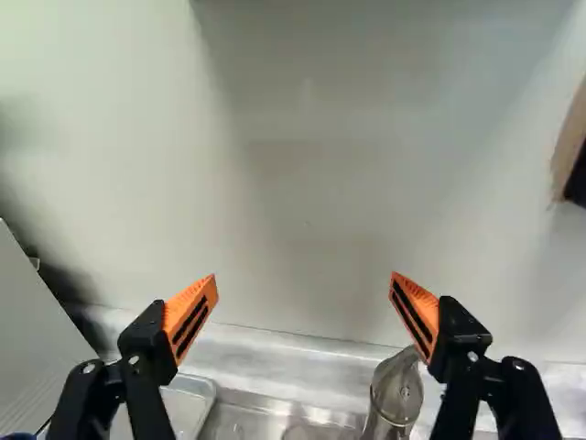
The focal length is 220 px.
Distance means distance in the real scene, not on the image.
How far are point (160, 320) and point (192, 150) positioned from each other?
0.643 feet

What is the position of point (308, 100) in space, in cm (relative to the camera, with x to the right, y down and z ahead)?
(0.7, -11.9, 20.5)

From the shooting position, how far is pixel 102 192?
0.300 m

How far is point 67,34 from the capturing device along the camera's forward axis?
8.43 inches

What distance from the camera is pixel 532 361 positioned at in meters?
0.301

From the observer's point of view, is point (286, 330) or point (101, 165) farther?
point (286, 330)

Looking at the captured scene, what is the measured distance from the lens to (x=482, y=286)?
26.1 centimetres

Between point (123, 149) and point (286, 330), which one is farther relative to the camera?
point (286, 330)

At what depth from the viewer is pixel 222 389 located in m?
0.378

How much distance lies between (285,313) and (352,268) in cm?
13.7

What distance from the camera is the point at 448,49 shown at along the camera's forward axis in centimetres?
17.0

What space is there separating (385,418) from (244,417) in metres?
0.244

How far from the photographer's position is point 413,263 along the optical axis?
0.264 metres

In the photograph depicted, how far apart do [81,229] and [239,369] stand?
34.7 cm

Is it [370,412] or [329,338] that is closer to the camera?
[370,412]

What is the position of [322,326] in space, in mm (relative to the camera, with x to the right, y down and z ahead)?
(34, 155, 343)

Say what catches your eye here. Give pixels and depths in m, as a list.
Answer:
- faucet (395,394): 0.197 m

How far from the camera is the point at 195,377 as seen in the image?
0.373 meters
